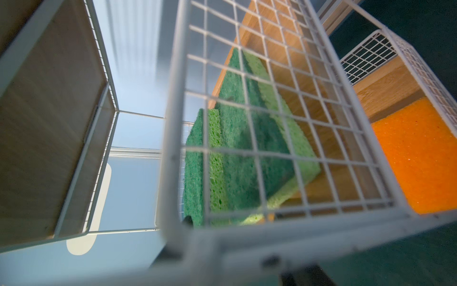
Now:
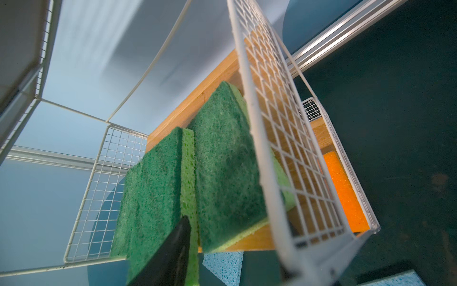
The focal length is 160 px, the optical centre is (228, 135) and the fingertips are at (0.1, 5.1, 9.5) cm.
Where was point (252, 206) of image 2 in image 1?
[263, 177]
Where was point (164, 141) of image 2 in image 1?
[195, 124]
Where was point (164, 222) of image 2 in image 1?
[197, 196]
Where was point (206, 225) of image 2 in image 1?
[231, 199]
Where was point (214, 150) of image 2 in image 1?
[233, 124]
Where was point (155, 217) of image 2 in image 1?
[193, 192]
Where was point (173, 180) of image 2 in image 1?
[200, 159]
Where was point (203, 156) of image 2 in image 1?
[226, 132]
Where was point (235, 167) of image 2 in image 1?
[248, 138]
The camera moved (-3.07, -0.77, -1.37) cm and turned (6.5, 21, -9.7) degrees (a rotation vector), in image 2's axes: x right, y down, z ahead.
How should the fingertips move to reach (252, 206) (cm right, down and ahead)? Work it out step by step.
Match in image 1: (263, 177)
Lens distortion: small
Corrected for the turn = (263, 177) rotated by (-6.5, -21, 9.7) degrees = (195, 197)
Parallax in x = 195 − 252 = -57 px
Pixels from centre = 195 − 228 = -33 px
Depth = (focal length × move right − pixels from centre × move ahead) / parallax = (160 × (-3.07) − (-33) × (-1.37)) / (-57) = (-491.2 − 45.21) / (-57) = -536.41 / (-57) = 9.4 cm
Right of the camera ≈ 1.4 cm
Down from the camera ≈ 3.8 cm
Offset = (right, down, depth) − fingertips = (1.4, 3.8, 9.4) − (0.1, 5.1, 9.5) = (1.3, -1.3, -0.1) cm
Between the fingers? maybe
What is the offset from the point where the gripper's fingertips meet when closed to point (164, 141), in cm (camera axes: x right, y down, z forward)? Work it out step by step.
Match in image 1: (195, 124)
Lens distortion: small
Corrected for the turn = (195, 124) rotated by (-6.5, -21, 9.7) degrees = (127, 130)
Parallax in x = 127 − 164 = -37 px
Pixels from centre = 127 − 228 = -101 px
Depth = (focal length × move right − pixels from centre × move ahead) / parallax = (160 × (-3.07) − (-101) × (-1.37)) / (-37) = (-491.2 − 138.37) / (-37) = -629.57 / (-37) = 17.0 cm
Right of the camera = (x − centre x) × depth / focal length = (164 − 228) × 17.0 / 160 = -6.8 cm
Down from the camera = (y − centre y) × depth / focal length = (141 − 135) × 17.0 / 160 = 0.6 cm
Offset = (right, down, depth) − fingertips = (-6.8, 0.6, 17.0) − (0.1, 5.1, 9.5) = (-6.9, -4.5, 7.5) cm
Between the fingers? no
